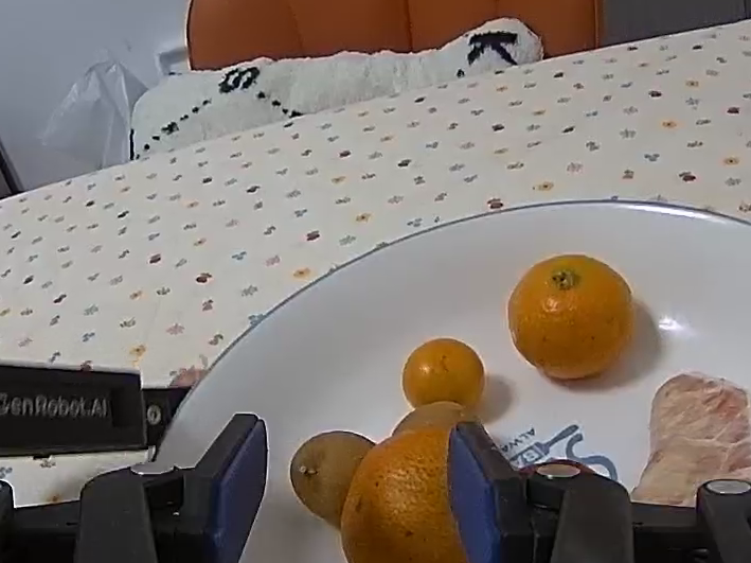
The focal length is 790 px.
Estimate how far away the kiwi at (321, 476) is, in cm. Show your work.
Actual span ≈ 2.3 cm
Endpoints: (308, 509), (342, 431)
Span in the image = √((342 − 308)² + (509 − 431)²) = 85 px
Depth = focal length × actual span ÷ span in the image = 790 × 2.3 ÷ 85 = 21.4 cm
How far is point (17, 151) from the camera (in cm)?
191.2
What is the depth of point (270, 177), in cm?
45.4
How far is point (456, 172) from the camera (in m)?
0.396
